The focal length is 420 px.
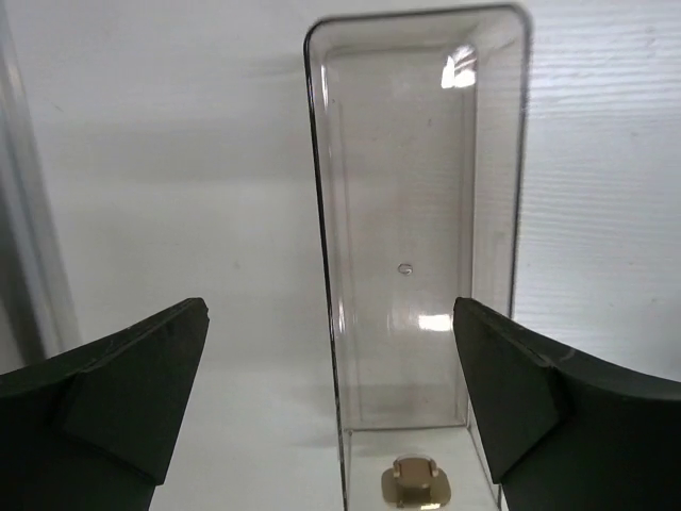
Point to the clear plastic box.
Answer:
(415,213)

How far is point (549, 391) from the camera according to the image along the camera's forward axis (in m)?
0.081

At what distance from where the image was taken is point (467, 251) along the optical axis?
0.737 ft

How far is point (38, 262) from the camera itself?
0.785 ft

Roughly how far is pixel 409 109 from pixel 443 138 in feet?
0.073

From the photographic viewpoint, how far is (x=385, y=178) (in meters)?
0.213

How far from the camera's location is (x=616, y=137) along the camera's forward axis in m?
0.202

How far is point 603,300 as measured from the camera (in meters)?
0.231

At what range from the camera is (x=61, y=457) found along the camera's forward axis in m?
0.075

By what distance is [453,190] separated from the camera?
0.214m

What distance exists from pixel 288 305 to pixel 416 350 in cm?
8.0

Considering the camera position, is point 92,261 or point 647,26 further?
point 92,261

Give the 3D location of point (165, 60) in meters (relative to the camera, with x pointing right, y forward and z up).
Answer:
(-0.086, 0.198, 0.097)

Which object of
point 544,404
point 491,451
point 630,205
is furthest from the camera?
point 630,205

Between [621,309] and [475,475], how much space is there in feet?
0.463

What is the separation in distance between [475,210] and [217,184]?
13.5cm

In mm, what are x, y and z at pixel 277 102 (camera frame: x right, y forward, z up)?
(-32, 203, 78)

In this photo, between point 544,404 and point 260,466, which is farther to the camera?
point 260,466
